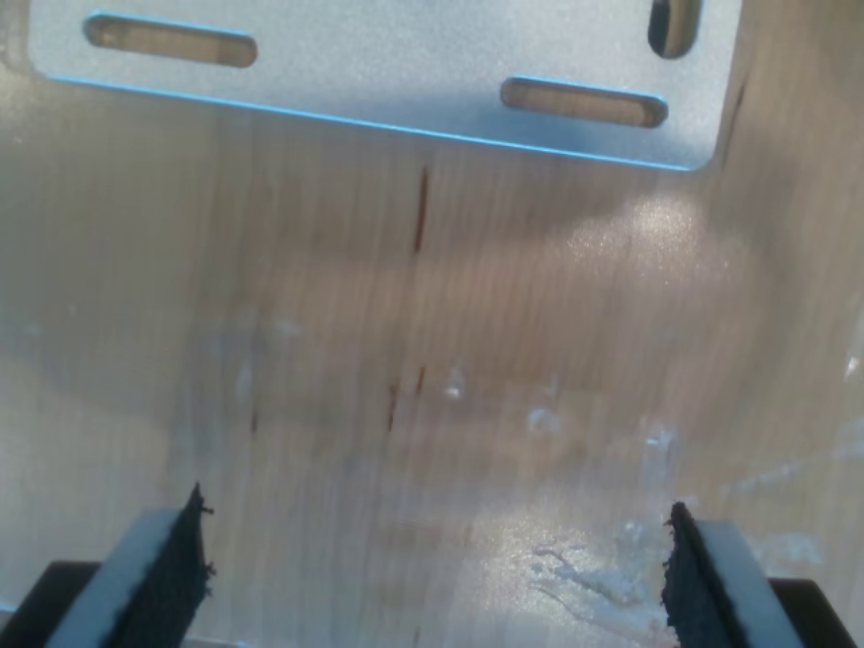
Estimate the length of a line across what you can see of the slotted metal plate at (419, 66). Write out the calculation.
Real size ≈ 12.1 cm
Edge pixels: (93, 84), (726, 84)
Apparent size = 726 − 93 = 633 px
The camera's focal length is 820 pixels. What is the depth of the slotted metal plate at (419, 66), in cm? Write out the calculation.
Distance = focal length × real size ÷ apparent size = 820 × 12.1 ÷ 633 = 15.7 cm
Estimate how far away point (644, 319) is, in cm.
17.0
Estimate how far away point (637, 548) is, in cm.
17.9
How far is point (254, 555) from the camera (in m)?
0.178
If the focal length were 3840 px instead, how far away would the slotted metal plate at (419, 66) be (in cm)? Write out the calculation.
Distance = focal length × real size ÷ apparent size = 3840 × 12.1 ÷ 633 = 73.4 cm
